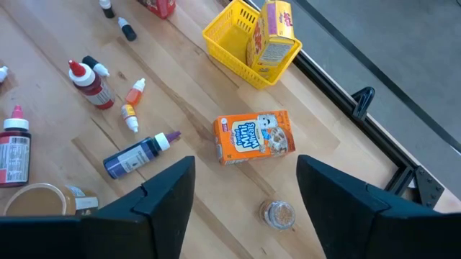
Question: From the wrist camera, does the yellow box seen at [271, 42] show up left or right of the gripper?
Answer: The answer is right.

Question: Compute the x-y correction (tool frame, no approach) needed to point the gripper at the small jar seen at [276, 209].
Answer: Move 0.056m to the right and 0.174m down to align with the small jar seen at [276, 209].

Question: Which way and how far, horizontally and vertically, to line the fingers up with the yellow basket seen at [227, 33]?
Answer: Translate 0.014m to the left and 0.067m up.

Question: Relative to my fingertips, how far to the side is the orange box seen at [253, 135]?
Answer: Roughly 0.028m to the right for the orange box seen at [253, 135].

Question: In the approach direction, what's the distance between the fingertips and the orange box seen at [253, 135]?
Answer: Around 0.252m to go.

Question: I need the approach-axis distance from the fingertips to the yellow basket.
Answer: 0.406m ahead.

